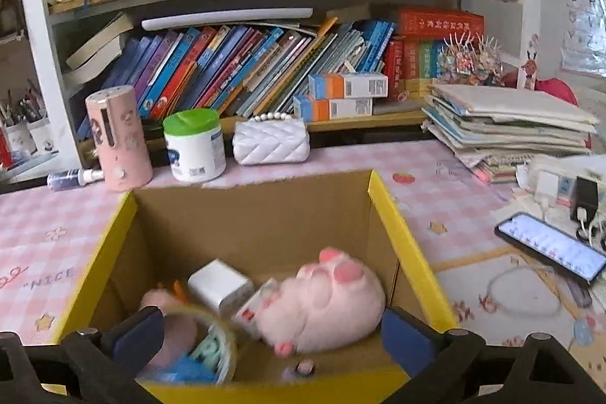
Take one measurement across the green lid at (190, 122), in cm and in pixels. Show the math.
True size: about 8.9 cm
Endpoints: (163, 127), (219, 117)
Size in the image = sqrt((219 - 163)^2 + (127 - 117)^2) = 57 px
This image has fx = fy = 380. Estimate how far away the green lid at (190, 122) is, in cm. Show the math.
Depth = focal length * true size / size in the image = 380 * 8.9 / 57 = 59.3 cm
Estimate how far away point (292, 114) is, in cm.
72.0
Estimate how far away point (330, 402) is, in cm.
18.1
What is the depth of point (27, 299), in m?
0.392
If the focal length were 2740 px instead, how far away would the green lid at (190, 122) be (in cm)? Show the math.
Depth = focal length * true size / size in the image = 2740 * 8.9 / 57 = 427.8 cm
